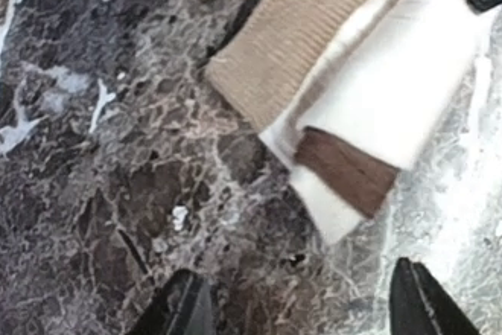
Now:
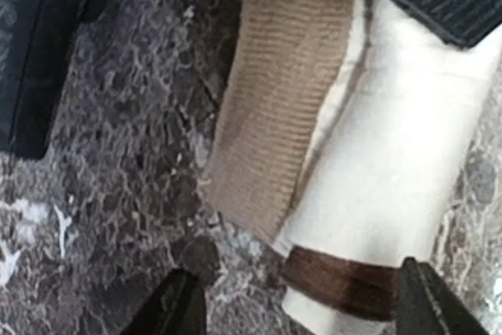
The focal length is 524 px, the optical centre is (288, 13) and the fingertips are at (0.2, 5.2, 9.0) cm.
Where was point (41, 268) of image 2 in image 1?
[60, 141]
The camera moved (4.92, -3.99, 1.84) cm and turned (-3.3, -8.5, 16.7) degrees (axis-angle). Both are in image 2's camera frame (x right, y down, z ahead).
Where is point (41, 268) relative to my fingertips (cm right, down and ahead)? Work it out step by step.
Same point in image 1: (60, 141)
Lens distortion: too large to triangulate
Estimated depth ≈ 15.7 cm
Right of the camera ≈ -8.8 cm
Down from the camera ≈ 9.1 cm
From the fingertips = (right, down, depth) - fingertips = (-8.8, 9.1, 15.7) - (0.2, 5.2, 9.0) = (-9.0, 3.9, 6.7) cm
If I closed now, would that point be between the fingertips? no
